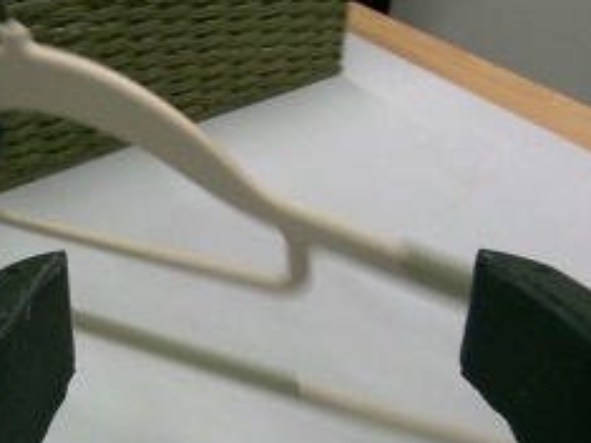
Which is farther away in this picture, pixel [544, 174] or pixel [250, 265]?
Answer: Pixel [544, 174]
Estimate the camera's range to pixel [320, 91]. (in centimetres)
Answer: About 48.4 centimeters
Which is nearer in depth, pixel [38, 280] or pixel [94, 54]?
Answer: Pixel [38, 280]
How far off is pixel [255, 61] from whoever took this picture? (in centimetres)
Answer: About 44.3 centimeters
